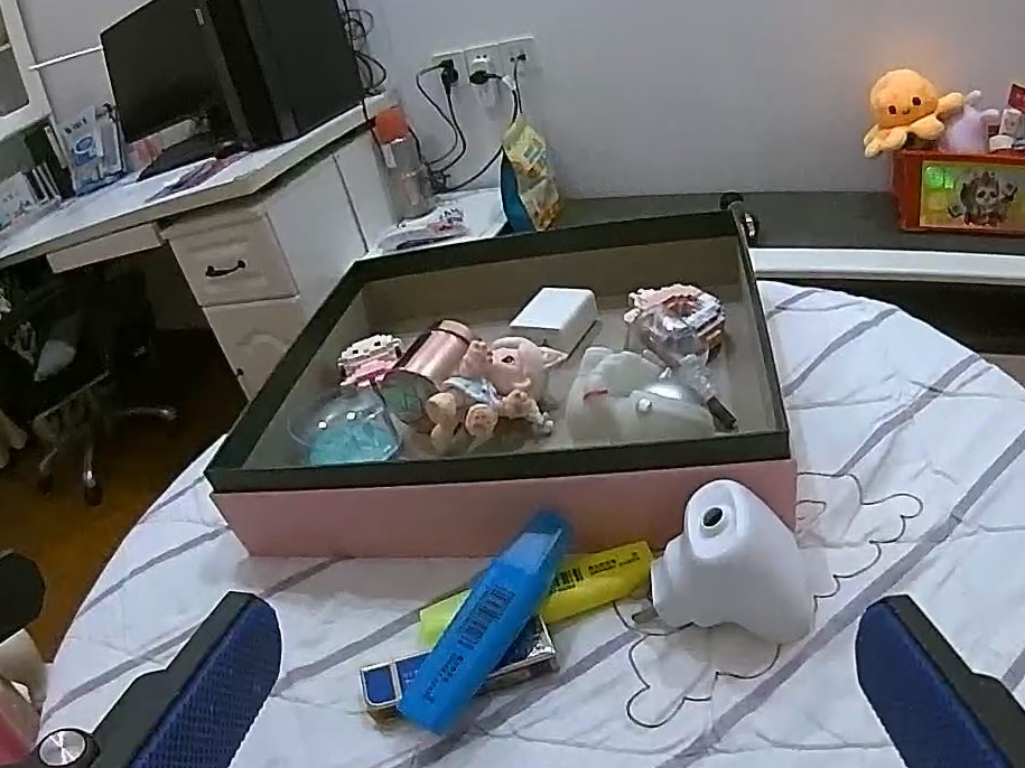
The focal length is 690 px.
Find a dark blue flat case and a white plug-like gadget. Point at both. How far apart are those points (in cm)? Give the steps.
Dark blue flat case: pixel (382, 686), depth ≈ 25.4 cm
White plug-like gadget: pixel (735, 563), depth ≈ 23.4 cm
Gap in the image plane ≈ 14.4 cm
Depth gap = 25.4 − 23.4 = 2.0 cm
Distance = √(gap in the image plane² + depth gap²) = √(14.4² + 2.0²) = 14.5 cm
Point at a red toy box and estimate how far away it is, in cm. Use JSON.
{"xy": [981, 194], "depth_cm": 104.1}
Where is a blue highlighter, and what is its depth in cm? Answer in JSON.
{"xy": [485, 621], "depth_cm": 25.6}
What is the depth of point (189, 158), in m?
1.483
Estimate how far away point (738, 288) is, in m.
0.451
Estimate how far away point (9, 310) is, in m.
1.415
